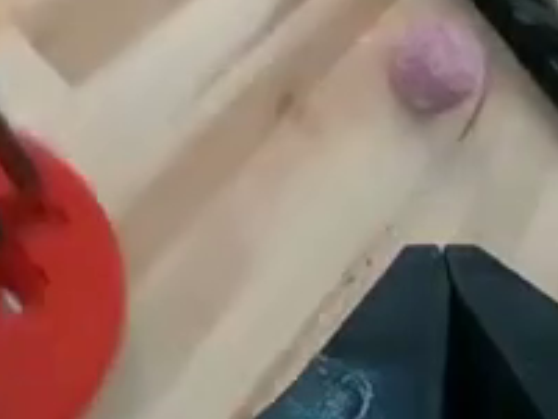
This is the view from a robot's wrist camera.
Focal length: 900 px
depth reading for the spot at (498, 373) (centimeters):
7.6
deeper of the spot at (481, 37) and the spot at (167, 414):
spot at (481, 37)
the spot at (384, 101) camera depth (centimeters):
58.4
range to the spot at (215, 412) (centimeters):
44.2
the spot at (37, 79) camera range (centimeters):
44.3
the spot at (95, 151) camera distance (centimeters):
45.0
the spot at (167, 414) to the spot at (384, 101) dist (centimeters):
25.7
